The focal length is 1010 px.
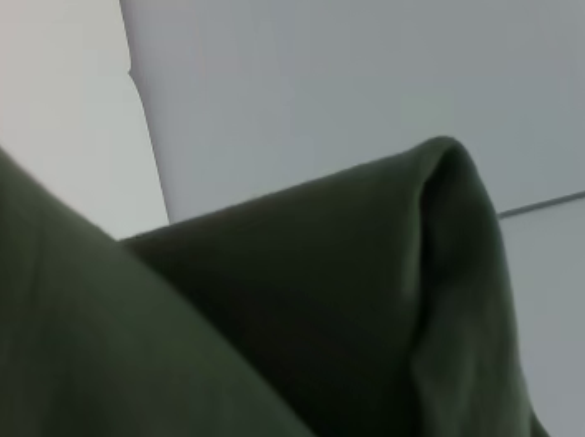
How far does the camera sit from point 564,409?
75.1cm

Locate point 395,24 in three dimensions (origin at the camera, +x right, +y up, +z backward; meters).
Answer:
(0.082, 0.155, -0.814)

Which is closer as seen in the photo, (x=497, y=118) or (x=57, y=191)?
(x=57, y=191)

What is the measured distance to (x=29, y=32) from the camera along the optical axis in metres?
0.609

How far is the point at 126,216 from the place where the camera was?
703mm

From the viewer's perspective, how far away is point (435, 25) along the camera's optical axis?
2.653ft

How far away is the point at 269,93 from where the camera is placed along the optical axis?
82.5cm

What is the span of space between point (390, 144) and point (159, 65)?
20.5 centimetres

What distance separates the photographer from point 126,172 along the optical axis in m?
0.738

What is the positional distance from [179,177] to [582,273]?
32.6 cm

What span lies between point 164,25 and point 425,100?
227 millimetres

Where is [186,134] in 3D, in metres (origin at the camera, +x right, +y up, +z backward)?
(-0.087, 0.069, -0.833)

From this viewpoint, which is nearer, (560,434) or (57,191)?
(57,191)

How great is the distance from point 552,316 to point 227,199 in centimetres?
27.0

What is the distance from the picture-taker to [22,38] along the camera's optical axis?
23.44 inches

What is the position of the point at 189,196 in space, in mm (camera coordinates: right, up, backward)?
(-84, 18, -825)

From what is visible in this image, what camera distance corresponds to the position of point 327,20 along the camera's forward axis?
82.5 centimetres

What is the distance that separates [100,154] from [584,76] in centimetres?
37.1

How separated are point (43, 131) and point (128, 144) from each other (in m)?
0.170

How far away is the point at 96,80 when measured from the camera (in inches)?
28.49
